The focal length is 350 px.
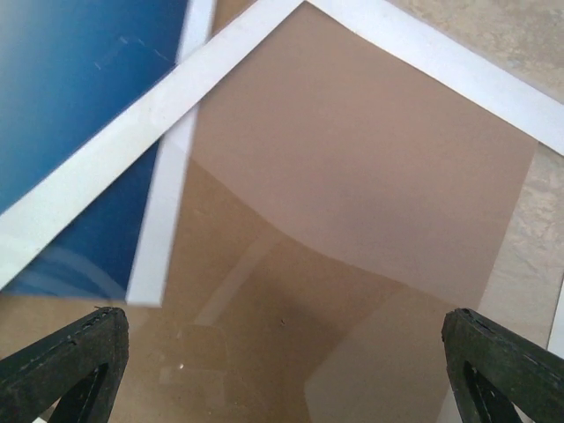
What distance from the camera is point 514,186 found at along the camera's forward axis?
0.775ft

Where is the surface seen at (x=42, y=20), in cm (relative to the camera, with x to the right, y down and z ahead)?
(-16.0, -12.6, 22.7)

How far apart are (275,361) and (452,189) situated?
0.157m

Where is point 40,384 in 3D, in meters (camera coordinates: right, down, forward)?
(-0.045, 0.033, 0.064)

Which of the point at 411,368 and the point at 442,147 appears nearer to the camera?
the point at 411,368

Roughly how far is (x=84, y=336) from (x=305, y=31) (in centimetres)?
25.7

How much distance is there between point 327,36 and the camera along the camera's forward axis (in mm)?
265

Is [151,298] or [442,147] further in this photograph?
[442,147]

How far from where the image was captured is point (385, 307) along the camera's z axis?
0.187 meters

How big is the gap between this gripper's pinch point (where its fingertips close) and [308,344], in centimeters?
8.6

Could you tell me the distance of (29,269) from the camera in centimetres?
16.6

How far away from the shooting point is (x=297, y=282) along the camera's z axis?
0.185 metres

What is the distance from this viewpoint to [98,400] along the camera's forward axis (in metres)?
0.082

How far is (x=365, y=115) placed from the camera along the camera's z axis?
23.9 cm

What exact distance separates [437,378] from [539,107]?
0.231m

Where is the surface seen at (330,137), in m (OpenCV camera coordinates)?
(0.032, -0.047, 0.227)

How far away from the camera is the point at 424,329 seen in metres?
0.186

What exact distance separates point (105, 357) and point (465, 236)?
20.5 cm

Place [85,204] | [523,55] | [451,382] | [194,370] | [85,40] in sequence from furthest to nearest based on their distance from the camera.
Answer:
[523,55]
[85,40]
[85,204]
[194,370]
[451,382]

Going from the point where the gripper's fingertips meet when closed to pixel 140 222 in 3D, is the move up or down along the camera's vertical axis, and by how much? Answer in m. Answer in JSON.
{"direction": "up", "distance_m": 0.026}

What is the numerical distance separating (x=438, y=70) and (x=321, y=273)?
19.3 centimetres

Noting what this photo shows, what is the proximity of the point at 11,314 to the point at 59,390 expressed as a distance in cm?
12.0

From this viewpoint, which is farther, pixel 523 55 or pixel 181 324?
pixel 523 55

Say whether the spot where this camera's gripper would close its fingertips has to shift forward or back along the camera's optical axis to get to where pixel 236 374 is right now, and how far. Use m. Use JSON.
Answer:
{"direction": "forward", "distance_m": 0.067}

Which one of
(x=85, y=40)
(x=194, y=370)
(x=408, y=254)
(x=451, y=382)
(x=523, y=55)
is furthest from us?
(x=523, y=55)

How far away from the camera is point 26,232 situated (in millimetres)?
172

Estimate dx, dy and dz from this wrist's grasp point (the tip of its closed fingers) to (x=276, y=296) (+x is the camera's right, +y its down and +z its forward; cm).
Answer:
(-0.4, 1.2, 8.4)
